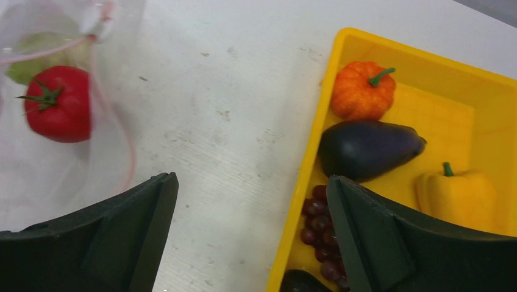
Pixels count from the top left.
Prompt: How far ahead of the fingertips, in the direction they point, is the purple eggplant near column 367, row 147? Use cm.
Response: About 9.8 centimeters

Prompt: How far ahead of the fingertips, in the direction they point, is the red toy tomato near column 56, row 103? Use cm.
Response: About 11.4 centimeters

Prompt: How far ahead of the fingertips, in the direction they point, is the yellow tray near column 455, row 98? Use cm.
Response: About 21.2 centimeters

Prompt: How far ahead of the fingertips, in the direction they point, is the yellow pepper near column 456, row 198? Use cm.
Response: About 5.6 centimeters

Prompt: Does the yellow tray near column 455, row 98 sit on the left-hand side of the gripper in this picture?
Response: No

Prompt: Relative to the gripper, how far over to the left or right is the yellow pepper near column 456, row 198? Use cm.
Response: 22.1 centimeters right

